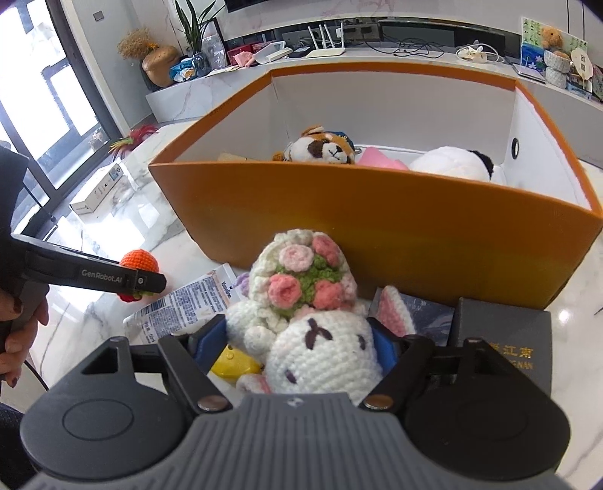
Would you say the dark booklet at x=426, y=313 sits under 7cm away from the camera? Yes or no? no
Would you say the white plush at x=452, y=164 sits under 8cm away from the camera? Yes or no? no
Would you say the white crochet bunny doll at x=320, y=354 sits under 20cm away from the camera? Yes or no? yes
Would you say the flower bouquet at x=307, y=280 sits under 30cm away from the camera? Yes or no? yes
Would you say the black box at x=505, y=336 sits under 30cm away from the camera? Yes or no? yes
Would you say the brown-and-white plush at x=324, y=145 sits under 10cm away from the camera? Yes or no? no
